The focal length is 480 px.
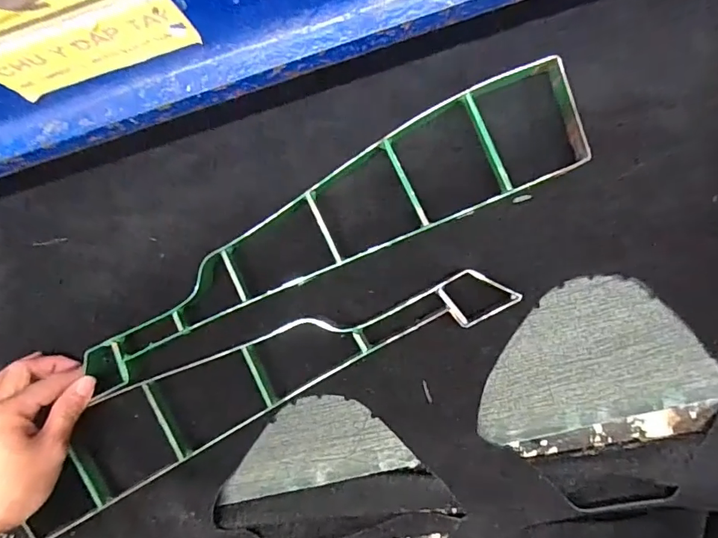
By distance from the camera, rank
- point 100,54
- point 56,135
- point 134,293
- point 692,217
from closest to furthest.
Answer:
point 100,54
point 56,135
point 692,217
point 134,293

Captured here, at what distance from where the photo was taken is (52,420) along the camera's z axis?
0.398 meters

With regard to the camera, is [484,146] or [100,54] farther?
[484,146]

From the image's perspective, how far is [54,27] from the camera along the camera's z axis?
0.868 ft

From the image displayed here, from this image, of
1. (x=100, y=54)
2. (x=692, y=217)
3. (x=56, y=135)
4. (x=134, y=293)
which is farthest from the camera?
(x=134, y=293)

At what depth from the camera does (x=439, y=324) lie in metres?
0.419

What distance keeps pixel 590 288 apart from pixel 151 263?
1.282ft

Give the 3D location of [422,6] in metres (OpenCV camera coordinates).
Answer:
(0.041, -0.171, 0.310)

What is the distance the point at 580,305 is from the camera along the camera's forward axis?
0.408m

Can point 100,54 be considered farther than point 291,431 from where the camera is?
No

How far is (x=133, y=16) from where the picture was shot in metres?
0.270

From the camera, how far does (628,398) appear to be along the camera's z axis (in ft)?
1.329

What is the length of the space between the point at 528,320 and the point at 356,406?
169 millimetres

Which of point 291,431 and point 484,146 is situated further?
point 291,431

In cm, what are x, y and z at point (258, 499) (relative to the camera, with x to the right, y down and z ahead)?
(-9.4, 21.6, 44.9)

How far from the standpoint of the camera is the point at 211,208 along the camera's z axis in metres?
0.438

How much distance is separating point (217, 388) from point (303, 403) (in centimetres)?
8.0

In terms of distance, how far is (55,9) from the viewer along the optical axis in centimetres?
25.0

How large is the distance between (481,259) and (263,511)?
310 millimetres

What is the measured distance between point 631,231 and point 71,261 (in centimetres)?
50.6

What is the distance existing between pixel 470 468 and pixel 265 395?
0.190 m

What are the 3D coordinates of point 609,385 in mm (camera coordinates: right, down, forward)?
(210, 98, 407)

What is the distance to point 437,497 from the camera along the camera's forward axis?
0.428 m
